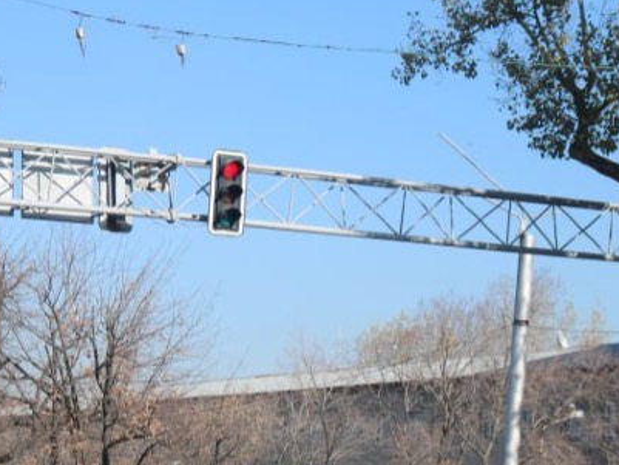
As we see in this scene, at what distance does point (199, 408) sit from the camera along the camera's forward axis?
209 ft

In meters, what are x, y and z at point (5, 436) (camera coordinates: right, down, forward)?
(-9.55, 6.40, 61.52)

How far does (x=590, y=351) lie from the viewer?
75.4 meters

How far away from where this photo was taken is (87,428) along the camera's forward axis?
56.9 metres

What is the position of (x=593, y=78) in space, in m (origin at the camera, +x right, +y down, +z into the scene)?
(4.80, -2.61, 33.92)

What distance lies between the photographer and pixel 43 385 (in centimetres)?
5683

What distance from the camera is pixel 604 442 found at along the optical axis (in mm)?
70523

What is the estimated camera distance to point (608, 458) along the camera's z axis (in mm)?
69637

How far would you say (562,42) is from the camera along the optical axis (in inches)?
1349

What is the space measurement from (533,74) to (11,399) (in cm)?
2810

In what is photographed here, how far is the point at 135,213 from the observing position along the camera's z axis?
35520mm

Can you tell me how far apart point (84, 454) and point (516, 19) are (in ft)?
85.4

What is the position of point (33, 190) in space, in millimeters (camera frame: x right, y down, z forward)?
(-4977, -753, 35389)

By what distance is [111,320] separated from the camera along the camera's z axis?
2234 inches
